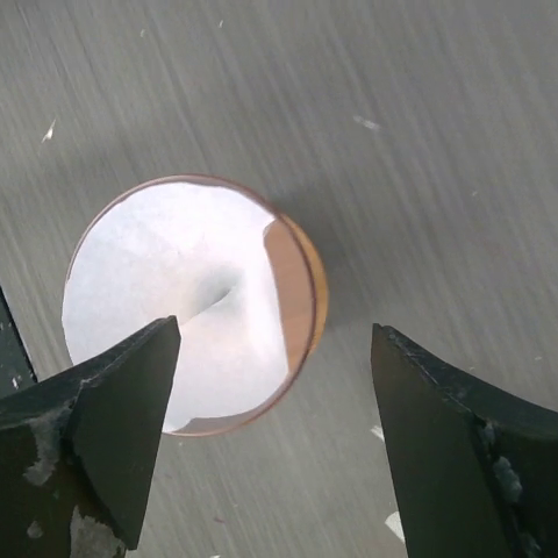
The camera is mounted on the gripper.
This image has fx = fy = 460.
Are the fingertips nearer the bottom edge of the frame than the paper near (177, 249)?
Yes.
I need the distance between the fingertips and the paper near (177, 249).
74 mm.
